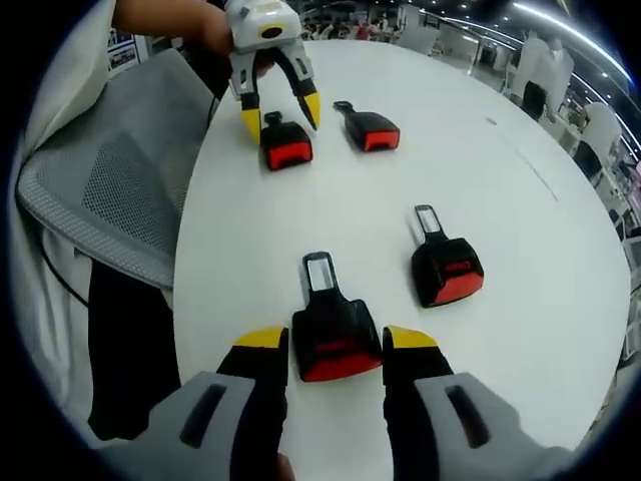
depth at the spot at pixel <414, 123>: 11.9 inches
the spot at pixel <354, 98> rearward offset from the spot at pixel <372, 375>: 8.6 inches
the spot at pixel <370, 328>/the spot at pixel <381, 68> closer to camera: the spot at pixel <370, 328>
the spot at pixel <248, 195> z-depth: 8.0 inches
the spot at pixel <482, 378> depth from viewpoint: 4.3 inches
